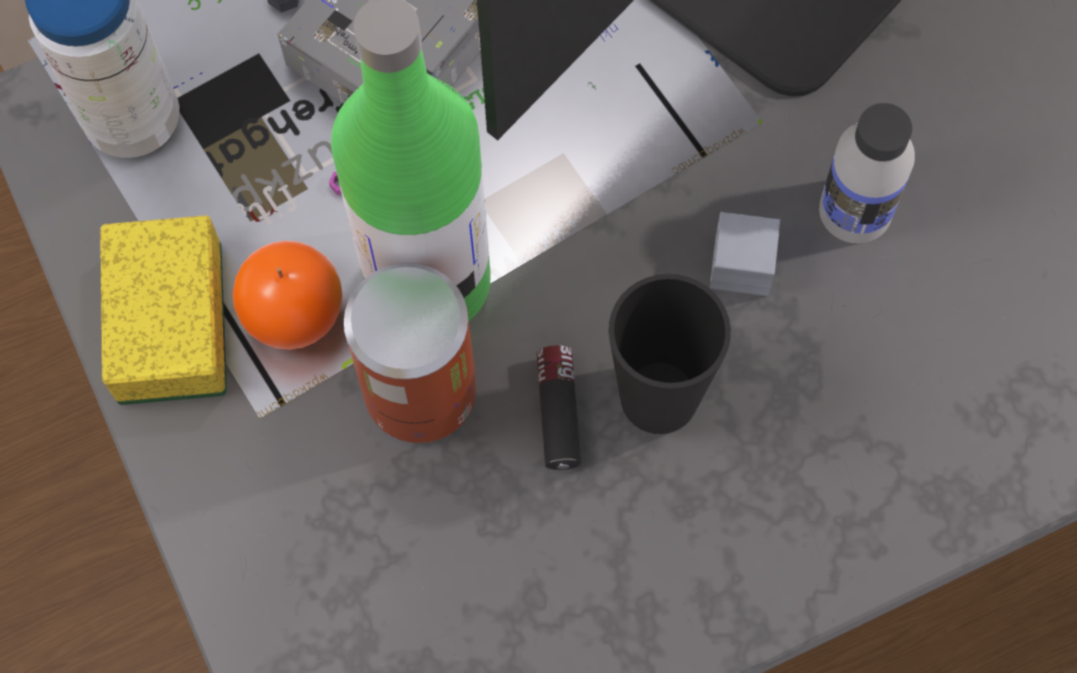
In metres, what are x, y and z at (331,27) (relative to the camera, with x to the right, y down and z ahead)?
(-0.127, -0.189, 1.162)

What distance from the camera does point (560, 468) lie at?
110.2cm

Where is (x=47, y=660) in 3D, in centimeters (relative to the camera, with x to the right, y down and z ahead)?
(-49.2, 32.5, 190.6)

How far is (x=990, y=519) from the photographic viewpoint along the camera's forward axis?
1.09 meters

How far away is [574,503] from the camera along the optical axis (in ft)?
3.60

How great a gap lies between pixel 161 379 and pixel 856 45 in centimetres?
47.5

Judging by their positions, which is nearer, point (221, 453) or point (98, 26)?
point (98, 26)

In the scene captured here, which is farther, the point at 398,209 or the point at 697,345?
the point at 697,345

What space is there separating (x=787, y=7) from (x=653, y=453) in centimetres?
30.4

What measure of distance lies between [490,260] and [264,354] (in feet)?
0.48

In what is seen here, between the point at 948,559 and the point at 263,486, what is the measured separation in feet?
1.30

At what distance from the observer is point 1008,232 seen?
1.16m

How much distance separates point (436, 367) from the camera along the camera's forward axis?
1.00 m

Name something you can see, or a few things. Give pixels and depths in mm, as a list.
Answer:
- bottle (868, 174): 1075 mm
- cube (745, 253): 1113 mm

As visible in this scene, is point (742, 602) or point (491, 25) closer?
point (491, 25)

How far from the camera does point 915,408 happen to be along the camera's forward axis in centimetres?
111.6

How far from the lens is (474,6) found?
1.17 metres

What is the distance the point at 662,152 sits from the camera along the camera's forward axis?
1.18 m
